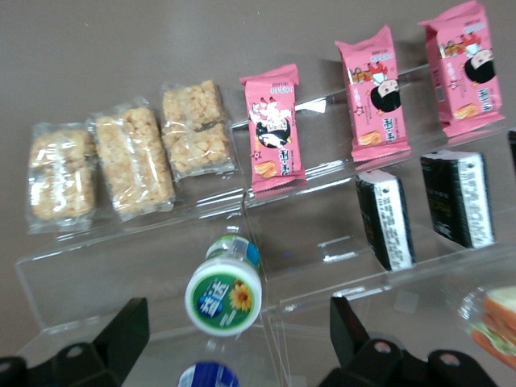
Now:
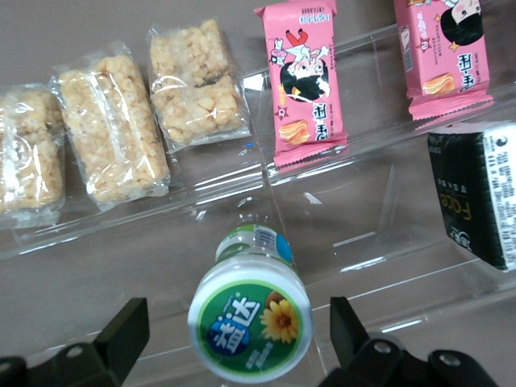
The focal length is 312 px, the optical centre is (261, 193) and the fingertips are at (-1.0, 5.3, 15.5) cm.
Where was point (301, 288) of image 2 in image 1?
[256, 277]
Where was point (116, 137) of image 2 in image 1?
[136, 167]
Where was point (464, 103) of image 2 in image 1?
[391, 151]
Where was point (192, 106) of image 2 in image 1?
[192, 147]
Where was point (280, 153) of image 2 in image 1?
[256, 183]
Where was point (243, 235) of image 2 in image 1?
[226, 243]
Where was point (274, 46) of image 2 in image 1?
[252, 108]
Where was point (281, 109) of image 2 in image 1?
[256, 152]
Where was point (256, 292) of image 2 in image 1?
[226, 279]
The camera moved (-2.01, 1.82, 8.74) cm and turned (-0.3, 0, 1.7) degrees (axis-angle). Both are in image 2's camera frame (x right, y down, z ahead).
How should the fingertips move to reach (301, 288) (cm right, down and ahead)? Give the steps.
Match in image 1: (256, 277)
Lens distortion: small
Without the rotation = (256, 277) rotated by (0.3, 0, -1.7) degrees = (258, 275)
Disparity in x = 258 − 301 = -43 px
Pixels from centre = 258 − 261 = -3 px
Depth = (focal length × move right − pixels from centre × move ahead) / disparity = (312 × (-2.01) − (-3) × 8.74) / (-43) = (-627.12 − (-26.22)) / (-43) = -600.9 / (-43) = 14.0 cm
Right of the camera = (x − centre x) × depth / focal length = (301 − 261) × 14.0 / 312 = 1.8 cm
Down from the camera = (y − centre y) × depth / focal length = (288 − 193) × 14.0 / 312 = 4.3 cm
From the fingertips = (right, down, depth) − fingertips = (1.8, 4.3, 14.0) − (-1.0, 5.3, 15.5) = (2.8, -1.0, -1.5) cm
Is that point where the fingertips would close? maybe
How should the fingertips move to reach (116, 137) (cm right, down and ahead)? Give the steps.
Match in image 1: (136, 167)
Lens distortion: small
Without the rotation = (136, 167) rotated by (0.3, 0, -1.7) degrees = (135, 169)
Disparity in y = 169 − 137 = 32 px
Pixels from centre = 169 − 193 = -24 px
Depth = (focal length × move down − pixels from centre × move ahead) / disparity = (312 × 1.82 − (-24) × 8.74) / 32 = (567.84 − (-209.76)) / 32 = 777.6 / 32 = 24.3 cm
Right of the camera = (x − centre x) × depth / focal length = (116 − 261) × 24.3 / 312 = -11.3 cm
Down from the camera = (y − centre y) × depth / focal length = (137 − 193) × 24.3 / 312 = -4.4 cm
From the fingertips = (right, down, depth) − fingertips = (-11.3, -4.4, 24.3) − (-1.0, 5.3, 15.5) = (-10.3, -9.7, 8.8) cm
Is that point where the fingertips would close? no
